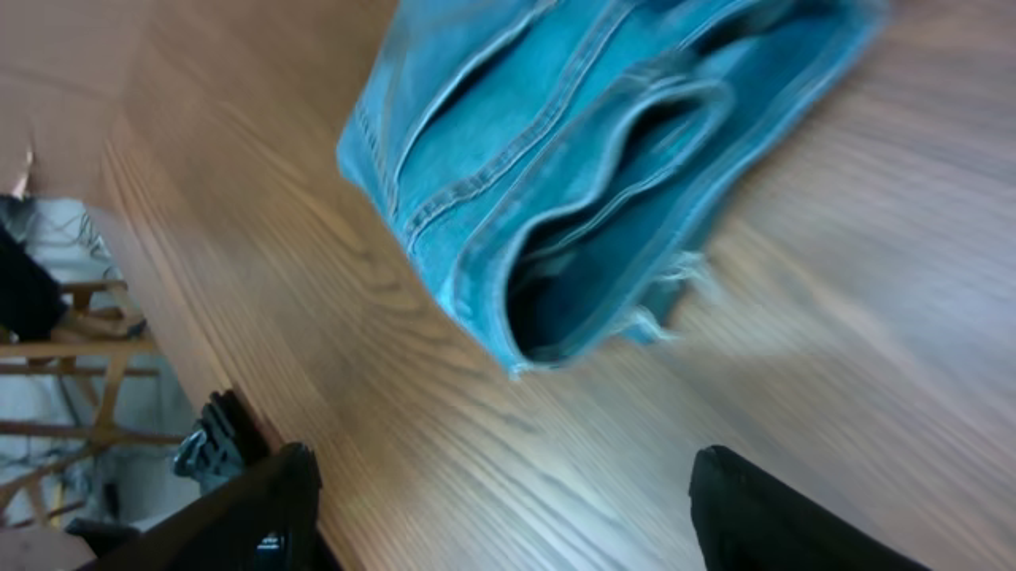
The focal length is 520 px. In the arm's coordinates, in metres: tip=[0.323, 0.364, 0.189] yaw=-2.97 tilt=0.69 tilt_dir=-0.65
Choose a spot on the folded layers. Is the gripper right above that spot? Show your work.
Folded layers: at (554, 175)
Spot straight below the gripper: (693, 368)
Gap right in the image ≈ -0.034 m
Gap up in the image ≈ 0.084 m
Image right, in the arm's axes = (cos(yaw), sin(yaw)) = (cos(-2.97), sin(-2.97)) = (-0.985, -0.171)
Image up, in the arm's axes = (-sin(yaw), cos(yaw)) = (0.171, -0.985)
Move = gap right × image right + gap up × image up = -0.034 × (-0.985, -0.171) + 0.084 × (0.171, -0.985) = (0.048, -0.077) m
Target = tip + move = (0.323, 0.364) + (0.048, -0.077) = (0.371, 0.287) m
Length of the move = √(0.048² + (-0.077)²) = 0.091 m
Lined up (within 0.02 m)? 0.091 ≥ 0.02, so no
